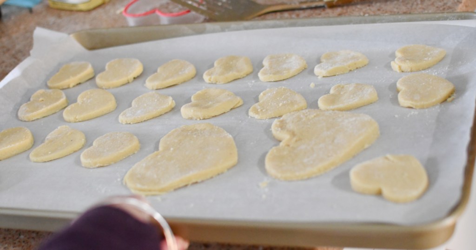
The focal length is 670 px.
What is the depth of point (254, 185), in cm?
46.6
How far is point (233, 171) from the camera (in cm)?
48.5
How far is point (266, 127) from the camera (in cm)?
52.9
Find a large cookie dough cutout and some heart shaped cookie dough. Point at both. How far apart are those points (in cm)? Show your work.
Large cookie dough cutout: pixel (183, 159), depth ~ 49.9 cm
Heart shaped cookie dough: pixel (317, 141), depth ~ 48.6 cm
Difference across the image ~ 9.9 cm
Depth difference = 49.9 - 48.6 = 1.3 cm
Straight-line distance = sqrt(difference across the image**2 + depth difference**2) = sqrt(9.9**2 + 1.3**2) = 10.0 cm
